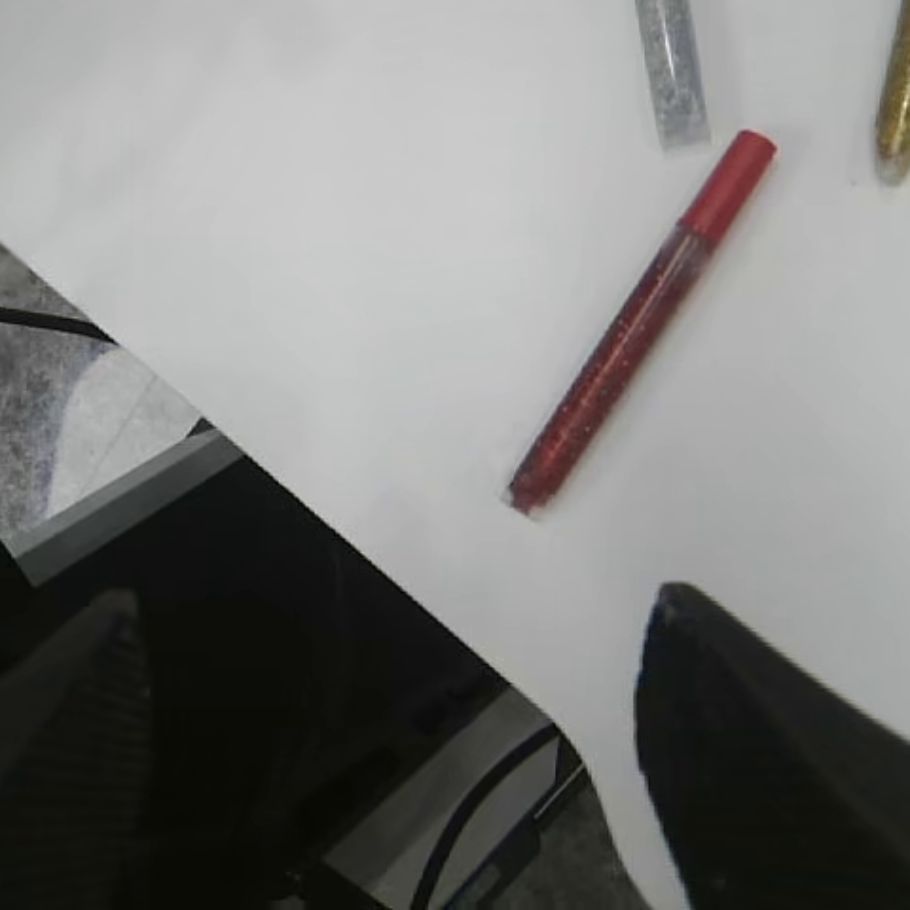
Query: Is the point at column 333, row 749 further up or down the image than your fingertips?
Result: Down
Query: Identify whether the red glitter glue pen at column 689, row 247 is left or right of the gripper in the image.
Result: Right
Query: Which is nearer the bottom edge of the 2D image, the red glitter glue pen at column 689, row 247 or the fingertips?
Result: The fingertips
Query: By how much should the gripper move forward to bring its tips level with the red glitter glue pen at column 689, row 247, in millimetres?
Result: About 167 millimetres
